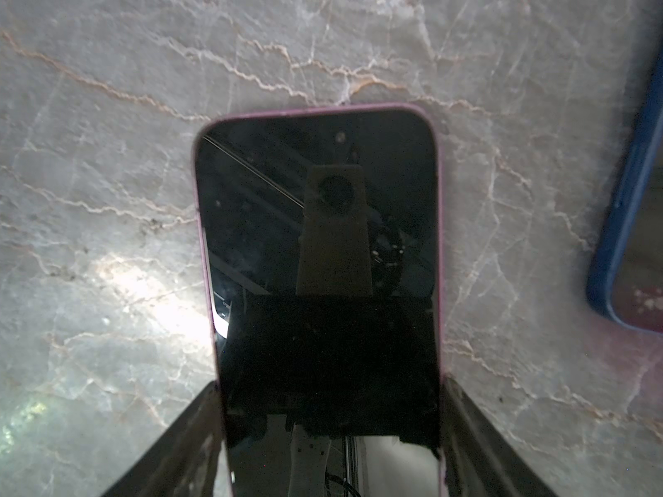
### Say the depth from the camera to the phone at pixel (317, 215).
Roughly 3.3 inches.

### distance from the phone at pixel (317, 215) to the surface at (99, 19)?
Roughly 3.4 inches.

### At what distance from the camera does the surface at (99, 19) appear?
Roughly 3.3 inches.

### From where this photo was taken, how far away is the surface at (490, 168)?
Roughly 3.5 inches.

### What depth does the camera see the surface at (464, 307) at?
Roughly 3.8 inches.

